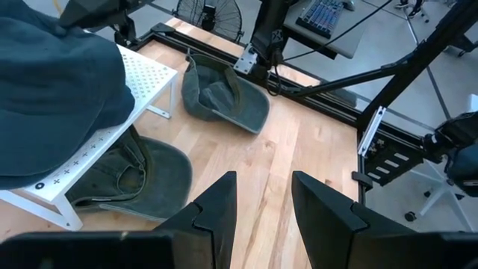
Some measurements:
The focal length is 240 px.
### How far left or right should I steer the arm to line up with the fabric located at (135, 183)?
212 mm left

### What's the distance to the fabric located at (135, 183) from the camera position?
460 mm

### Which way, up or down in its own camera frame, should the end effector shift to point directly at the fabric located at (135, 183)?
down

